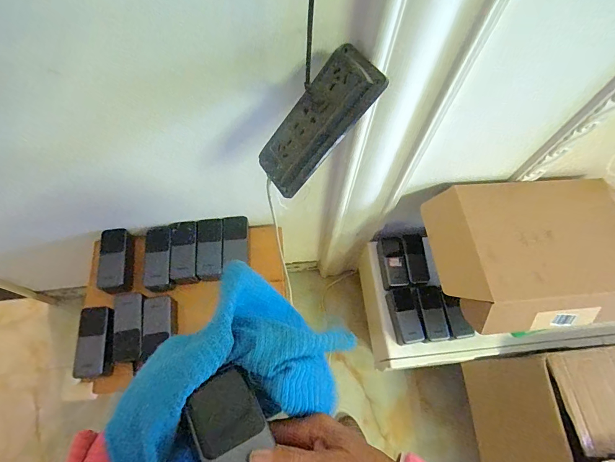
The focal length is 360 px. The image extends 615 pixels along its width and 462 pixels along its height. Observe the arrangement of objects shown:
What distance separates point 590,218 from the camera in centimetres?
72.1

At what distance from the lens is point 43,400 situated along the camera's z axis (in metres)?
1.122

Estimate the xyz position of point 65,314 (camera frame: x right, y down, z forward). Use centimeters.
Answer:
(-80.3, 27.7, 118.1)

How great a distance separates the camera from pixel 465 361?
3.073 ft

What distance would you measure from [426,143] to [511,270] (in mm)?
307

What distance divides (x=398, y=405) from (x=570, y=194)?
0.756 meters

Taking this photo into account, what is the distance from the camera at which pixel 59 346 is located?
1.175m

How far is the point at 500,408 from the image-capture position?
86.8 cm

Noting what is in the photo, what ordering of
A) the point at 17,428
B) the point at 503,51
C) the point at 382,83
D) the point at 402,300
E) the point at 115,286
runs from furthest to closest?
1. the point at 17,428
2. the point at 402,300
3. the point at 115,286
4. the point at 503,51
5. the point at 382,83

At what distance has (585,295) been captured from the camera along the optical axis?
689 millimetres

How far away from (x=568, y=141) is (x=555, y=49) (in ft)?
0.633

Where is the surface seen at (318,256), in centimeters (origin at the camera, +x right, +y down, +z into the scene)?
(3.7, 8.4, 116.0)

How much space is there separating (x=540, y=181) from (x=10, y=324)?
1.623 metres

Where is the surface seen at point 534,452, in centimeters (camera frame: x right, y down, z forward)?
(51.0, 49.7, 80.1)

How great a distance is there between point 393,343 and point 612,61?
0.675 metres

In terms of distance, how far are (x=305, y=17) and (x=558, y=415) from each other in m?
0.925

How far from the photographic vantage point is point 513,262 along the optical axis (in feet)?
2.279

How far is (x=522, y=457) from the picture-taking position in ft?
2.675

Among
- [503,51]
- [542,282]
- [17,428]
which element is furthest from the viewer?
[17,428]

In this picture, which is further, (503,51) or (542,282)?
(542,282)

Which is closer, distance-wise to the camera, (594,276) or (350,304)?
(594,276)

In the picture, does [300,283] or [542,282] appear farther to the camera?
[300,283]

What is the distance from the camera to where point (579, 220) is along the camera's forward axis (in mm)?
721
